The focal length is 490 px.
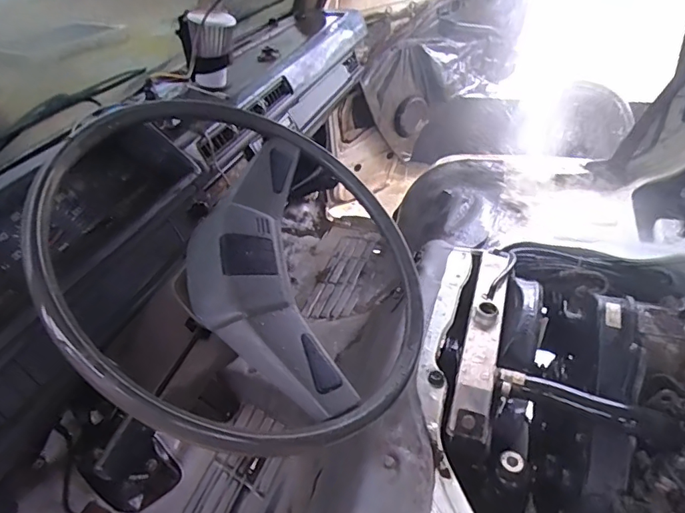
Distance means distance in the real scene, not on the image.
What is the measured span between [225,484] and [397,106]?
1.33 meters

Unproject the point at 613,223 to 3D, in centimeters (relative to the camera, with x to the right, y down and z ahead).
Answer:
(67.6, -8.3, 124.8)

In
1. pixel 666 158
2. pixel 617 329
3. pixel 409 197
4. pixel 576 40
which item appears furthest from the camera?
pixel 576 40

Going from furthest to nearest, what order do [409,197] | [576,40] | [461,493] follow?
[576,40] → [409,197] → [461,493]

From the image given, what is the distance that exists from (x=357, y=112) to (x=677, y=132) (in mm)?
930

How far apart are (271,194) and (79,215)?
0.928 ft

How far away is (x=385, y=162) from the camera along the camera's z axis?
191.3 cm

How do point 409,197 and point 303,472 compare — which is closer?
point 303,472

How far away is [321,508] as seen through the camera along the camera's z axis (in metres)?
0.91

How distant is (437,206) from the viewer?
1475 millimetres

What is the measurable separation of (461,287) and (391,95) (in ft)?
3.08

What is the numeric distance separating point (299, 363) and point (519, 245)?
944mm

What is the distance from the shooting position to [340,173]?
0.61m

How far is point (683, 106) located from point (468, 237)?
2.040ft

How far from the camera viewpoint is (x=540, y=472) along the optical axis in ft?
3.13

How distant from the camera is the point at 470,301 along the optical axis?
3.260 feet

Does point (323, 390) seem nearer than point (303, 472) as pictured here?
Yes

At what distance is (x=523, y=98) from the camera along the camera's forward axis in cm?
264.0

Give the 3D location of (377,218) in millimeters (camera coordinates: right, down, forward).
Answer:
(42, -46, 591)

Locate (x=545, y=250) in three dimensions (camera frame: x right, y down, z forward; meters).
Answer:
(0.501, -0.014, 1.225)

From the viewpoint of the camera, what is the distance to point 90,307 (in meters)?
0.60

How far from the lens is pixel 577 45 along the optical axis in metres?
2.52
